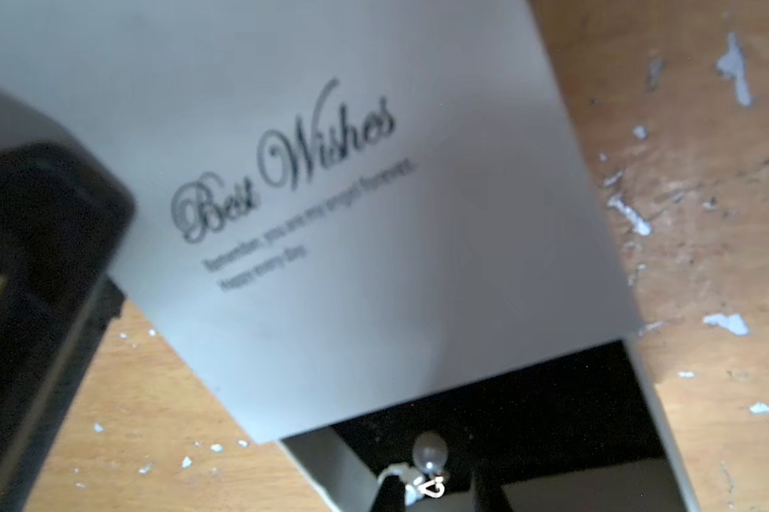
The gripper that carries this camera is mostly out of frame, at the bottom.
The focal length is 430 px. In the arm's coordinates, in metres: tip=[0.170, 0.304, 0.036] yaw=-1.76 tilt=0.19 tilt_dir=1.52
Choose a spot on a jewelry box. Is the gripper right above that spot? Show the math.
Jewelry box: at (270, 135)
Going straight down, the gripper lands at: (451, 460)
Offset right in the image ~ -0.025 m
Offset up in the image ~ 0.075 m
Image right, in the arm's axes = (cos(yaw), sin(yaw)) = (cos(-1.76), sin(-1.76)) = (-0.188, -0.982)
Image up, in the arm's axes = (-sin(yaw), cos(yaw)) = (0.982, -0.188)
Move = offset right * image right + offset up * image up = -0.025 * (-0.188, -0.982) + 0.075 * (0.982, -0.188) = (0.078, 0.010) m
New position = tip + move = (0.170, 0.304) + (0.078, 0.010) = (0.248, 0.314) m
Distance to move = sqrt(0.078**2 + 0.010**2) = 0.079 m
Lined up (within 0.02 m)? 0.079 >= 0.02, so no
